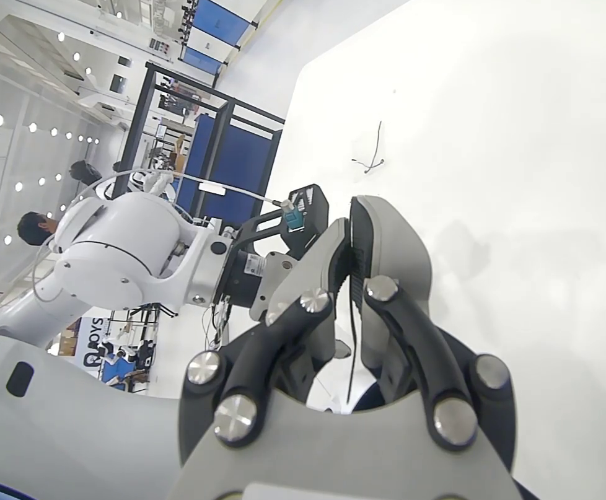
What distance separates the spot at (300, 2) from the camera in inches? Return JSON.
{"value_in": 123.4}
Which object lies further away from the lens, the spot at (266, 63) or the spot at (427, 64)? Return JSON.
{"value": "spot at (266, 63)"}
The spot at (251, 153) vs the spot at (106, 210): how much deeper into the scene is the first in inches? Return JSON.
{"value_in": 65.7}
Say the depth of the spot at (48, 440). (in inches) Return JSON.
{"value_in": 14.3}
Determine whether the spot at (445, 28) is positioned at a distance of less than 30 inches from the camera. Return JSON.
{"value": true}
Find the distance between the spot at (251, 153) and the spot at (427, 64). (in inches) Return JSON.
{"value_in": 66.1}
